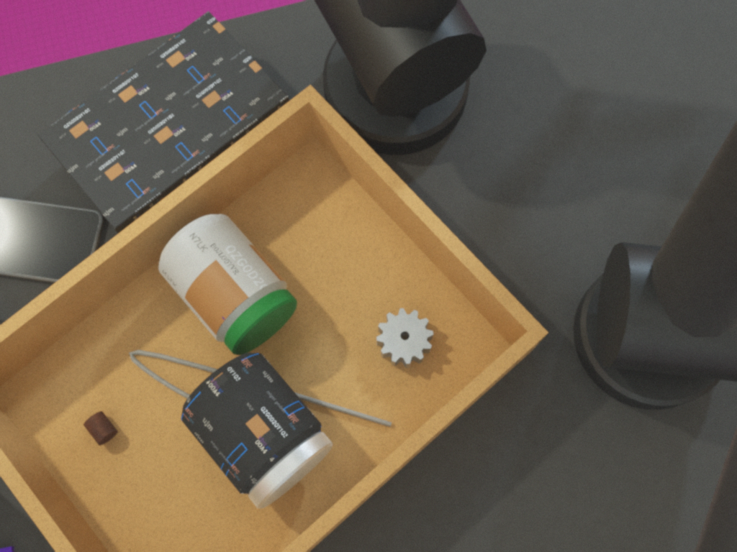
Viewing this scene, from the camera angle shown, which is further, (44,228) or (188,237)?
(44,228)

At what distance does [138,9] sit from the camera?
1.703 m

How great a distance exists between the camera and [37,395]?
74.1cm

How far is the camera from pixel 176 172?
0.731 m

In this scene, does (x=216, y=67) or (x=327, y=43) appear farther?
(x=327, y=43)

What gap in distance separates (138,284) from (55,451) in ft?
0.534

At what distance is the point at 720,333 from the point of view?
0.610 metres

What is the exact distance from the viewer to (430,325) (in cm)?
75.4

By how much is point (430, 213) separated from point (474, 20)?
0.253m

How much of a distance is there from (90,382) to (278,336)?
172 mm

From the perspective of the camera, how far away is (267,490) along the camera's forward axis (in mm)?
639

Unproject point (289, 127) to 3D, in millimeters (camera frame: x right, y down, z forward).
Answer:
(-71, -134, 751)

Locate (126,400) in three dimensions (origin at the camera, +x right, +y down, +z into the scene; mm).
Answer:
(-214, 110, 738)

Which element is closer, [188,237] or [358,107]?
[188,237]

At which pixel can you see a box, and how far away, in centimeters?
(163, 120), 74.6 centimeters

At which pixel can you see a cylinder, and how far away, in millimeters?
(100, 428), 713 millimeters

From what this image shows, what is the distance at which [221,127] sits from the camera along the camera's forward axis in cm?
74.3

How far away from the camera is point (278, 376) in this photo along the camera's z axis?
26.88 inches

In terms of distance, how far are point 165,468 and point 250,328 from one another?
15.2 centimetres
